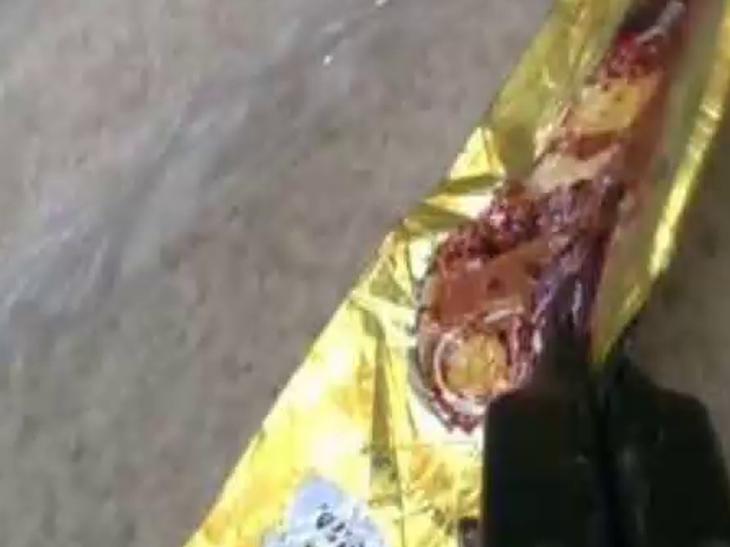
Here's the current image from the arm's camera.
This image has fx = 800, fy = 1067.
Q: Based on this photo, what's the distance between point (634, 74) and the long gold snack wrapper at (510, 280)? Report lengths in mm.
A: Around 39 mm.
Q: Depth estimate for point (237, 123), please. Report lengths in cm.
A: About 23.7 cm from the camera.
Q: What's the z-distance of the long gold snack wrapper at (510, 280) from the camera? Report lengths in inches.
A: 5.9 in from the camera.
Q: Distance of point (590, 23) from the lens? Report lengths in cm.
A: It's roughly 16.5 cm from the lens.
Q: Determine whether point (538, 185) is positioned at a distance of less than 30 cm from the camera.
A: Yes
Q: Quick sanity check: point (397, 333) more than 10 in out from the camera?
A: No
